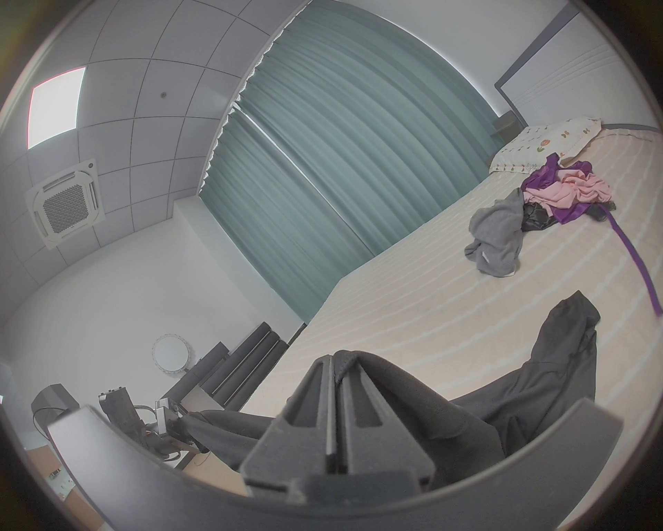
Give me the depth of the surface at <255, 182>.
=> 199.8 cm
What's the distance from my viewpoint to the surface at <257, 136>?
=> 170.1 cm
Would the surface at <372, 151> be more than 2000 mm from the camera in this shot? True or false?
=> False
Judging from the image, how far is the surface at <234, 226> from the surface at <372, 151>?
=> 217.9 cm
